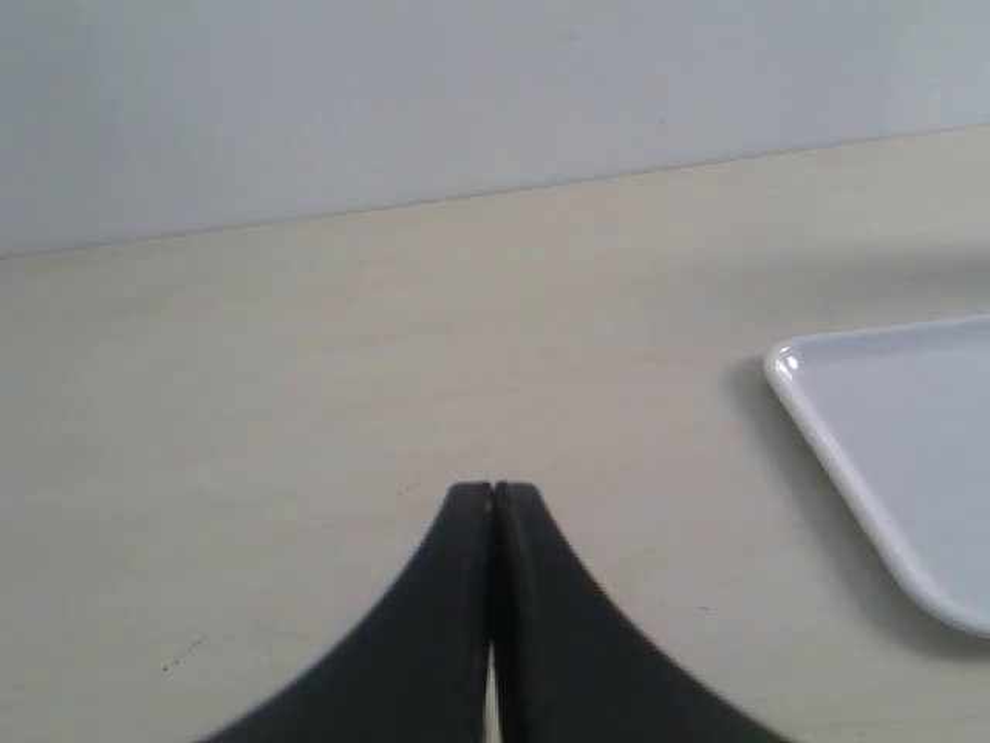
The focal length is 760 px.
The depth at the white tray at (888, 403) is 38.2 cm.
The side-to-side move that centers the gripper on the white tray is 19.6 cm right.
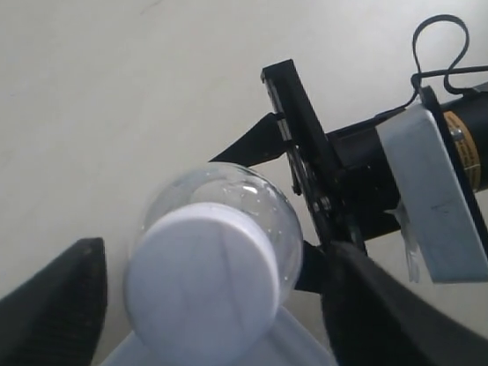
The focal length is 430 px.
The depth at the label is 21.9 cm.
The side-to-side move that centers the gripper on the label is 12.4 cm right.
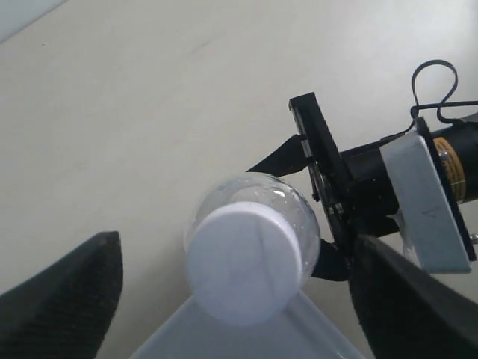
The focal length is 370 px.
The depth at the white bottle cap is 11.0 cm.
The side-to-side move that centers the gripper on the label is 13.1 cm right.
